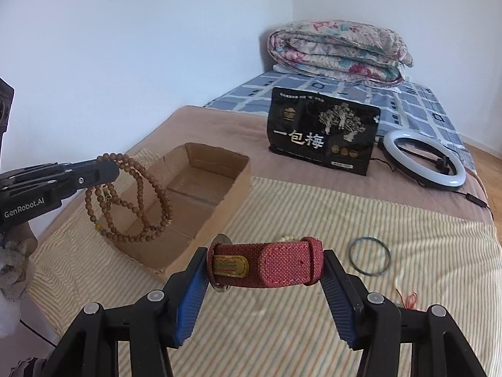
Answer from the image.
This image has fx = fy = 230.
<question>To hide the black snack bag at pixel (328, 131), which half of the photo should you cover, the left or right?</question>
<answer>right</answer>
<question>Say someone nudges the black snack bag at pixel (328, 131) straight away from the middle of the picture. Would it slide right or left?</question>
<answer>right</answer>
